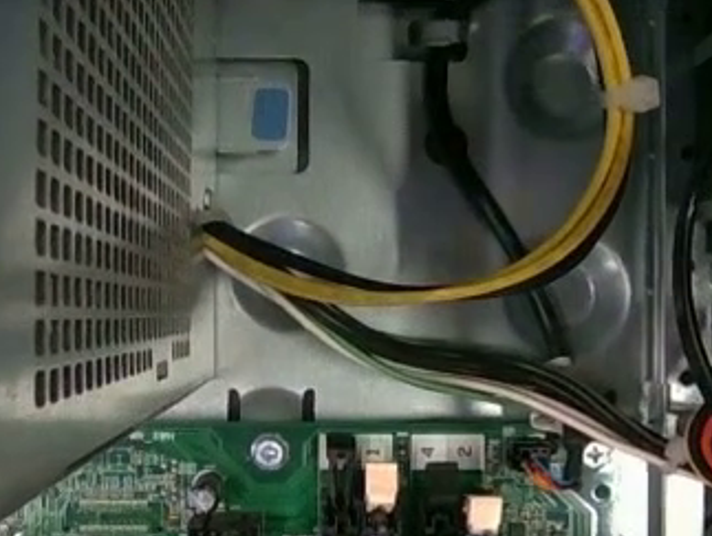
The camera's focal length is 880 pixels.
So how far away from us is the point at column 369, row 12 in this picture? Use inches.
approx. 8.3 inches

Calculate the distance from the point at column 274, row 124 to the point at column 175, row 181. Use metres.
approx. 0.062 metres

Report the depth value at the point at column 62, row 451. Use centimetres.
approx. 7.9 centimetres

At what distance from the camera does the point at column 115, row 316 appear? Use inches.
approx. 4.0 inches

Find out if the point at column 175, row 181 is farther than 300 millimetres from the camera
no

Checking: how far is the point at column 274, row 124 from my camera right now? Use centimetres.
approx. 20.8 centimetres

